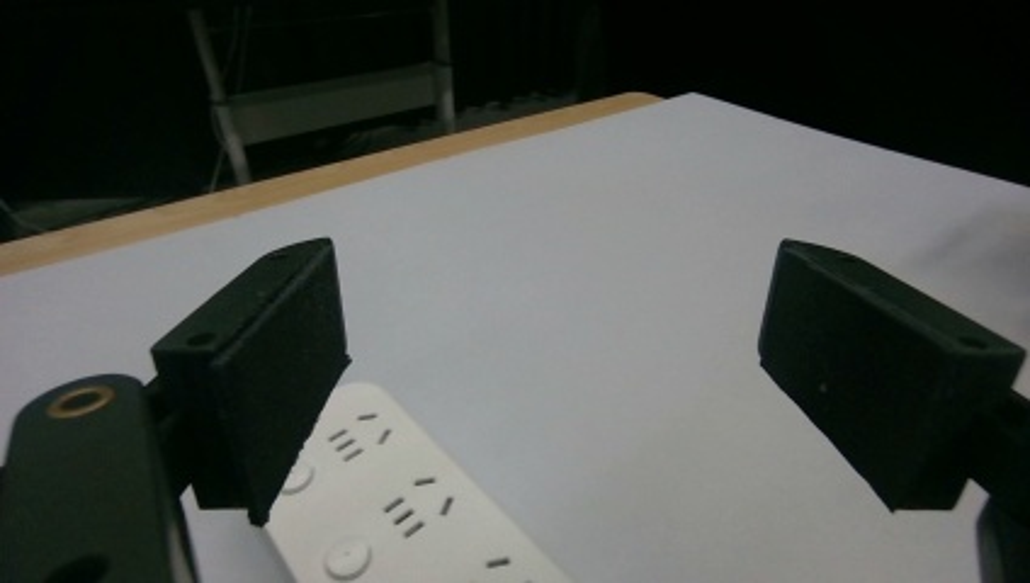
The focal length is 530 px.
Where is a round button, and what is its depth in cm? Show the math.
Pixel: (348, 557)
Opposite edges: (326, 559), (370, 559)
Span in pixels = 370 - 326 = 44 px
Actual span ≈ 1.5 cm
Distance from the camera = focal length · actual span / span in pixels = 530 · 1.5 / 44 = 18.1 cm
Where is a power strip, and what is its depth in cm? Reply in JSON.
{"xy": [385, 516], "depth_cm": 19.1}
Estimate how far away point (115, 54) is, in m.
1.517
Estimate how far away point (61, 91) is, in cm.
150.0
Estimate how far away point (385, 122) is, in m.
2.055
